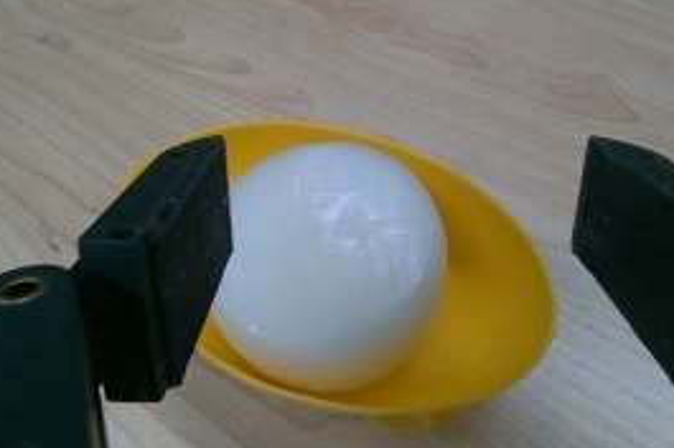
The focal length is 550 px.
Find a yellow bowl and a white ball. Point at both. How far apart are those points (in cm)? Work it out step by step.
Yellow bowl: pixel (492, 337), depth ≈ 14.2 cm
White ball: pixel (334, 276), depth ≈ 13.5 cm
Gap in the image plane ≈ 4.4 cm
Depth gap = 14.2 - 13.5 = 0.7 cm
Straight-line distance = √(gap in the image plane² + depth gap²) = √(4.4² + 0.7²) = 4.5 cm
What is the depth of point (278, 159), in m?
0.16
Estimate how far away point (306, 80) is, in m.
0.26
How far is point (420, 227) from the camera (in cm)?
14.1
